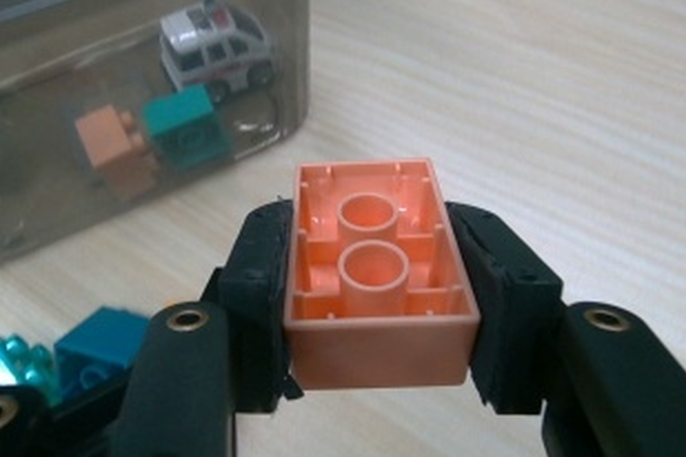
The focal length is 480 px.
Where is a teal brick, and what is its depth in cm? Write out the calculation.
Position in the image: (187, 127)
Edge pixels: (149, 142), (218, 116)
Span in the image = sqrt((218 - 149)**2 + (142 - 116)**2) = 74 px
Real span ~ 3.1 cm
Depth = focal length * real span / span in the image = 480 * 3.1 / 74 = 20.1 cm
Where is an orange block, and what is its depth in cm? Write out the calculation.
Position in the image: (114, 147)
Edge pixels: (85, 146), (132, 122)
Span in the image = sqrt((132 - 85)**2 + (146 - 122)**2) = 53 px
Real span ~ 2.1 cm
Depth = focal length * real span / span in the image = 480 * 2.1 / 53 = 19.0 cm
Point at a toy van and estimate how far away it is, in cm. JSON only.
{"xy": [216, 43], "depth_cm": 17.7}
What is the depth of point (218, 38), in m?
0.18
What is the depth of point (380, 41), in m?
0.29
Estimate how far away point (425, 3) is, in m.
0.30
